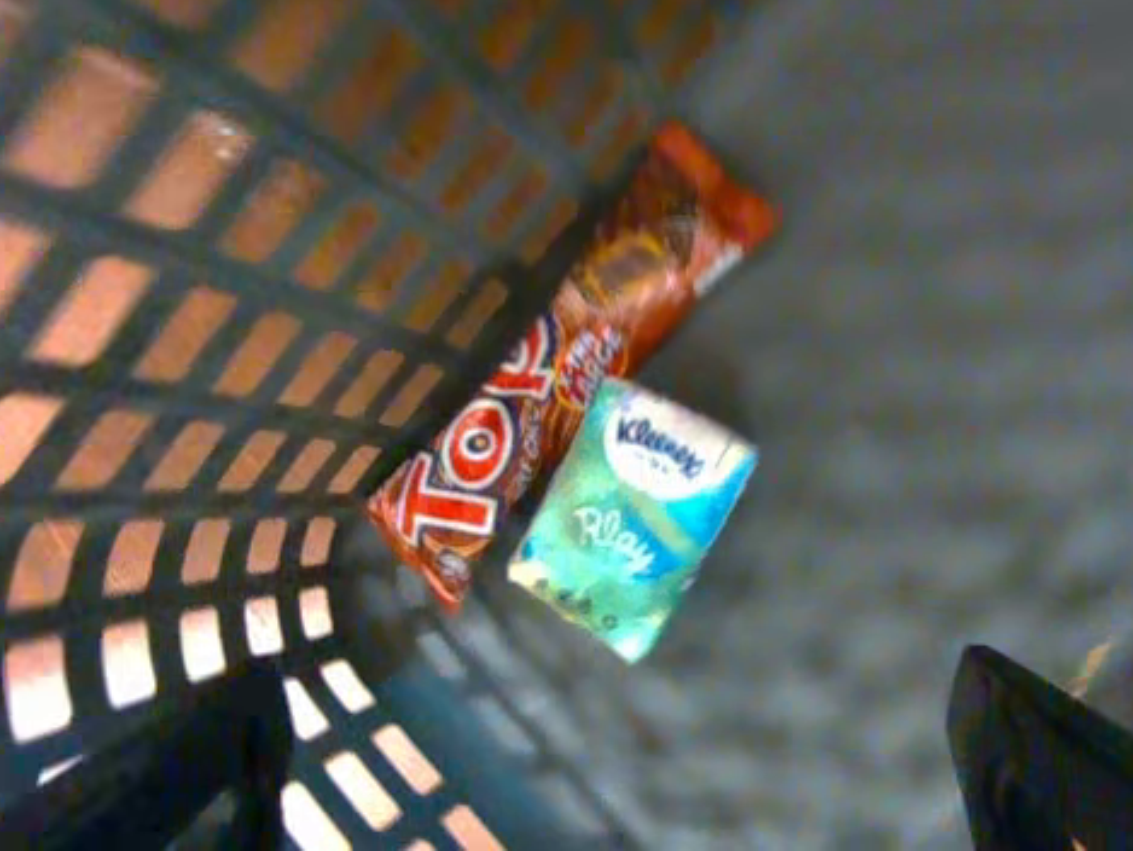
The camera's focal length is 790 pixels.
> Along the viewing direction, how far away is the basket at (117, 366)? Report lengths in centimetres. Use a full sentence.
Seen from the camera, the basket at (117, 366) lies at a depth of 17.4 centimetres.
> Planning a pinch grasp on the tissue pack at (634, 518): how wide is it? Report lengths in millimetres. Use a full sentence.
The tissue pack at (634, 518) is approximately 53 millimetres in width.
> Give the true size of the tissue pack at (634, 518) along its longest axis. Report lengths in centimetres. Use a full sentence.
The estimated length of the tissue pack at (634, 518) is 7.5 centimetres.
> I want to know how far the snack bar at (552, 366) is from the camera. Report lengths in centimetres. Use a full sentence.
The snack bar at (552, 366) lies at roughly 25.5 centimetres from the camera.
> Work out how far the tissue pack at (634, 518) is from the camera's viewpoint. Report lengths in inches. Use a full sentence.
The distance between the lens and the tissue pack at (634, 518) is 9.3 inches.
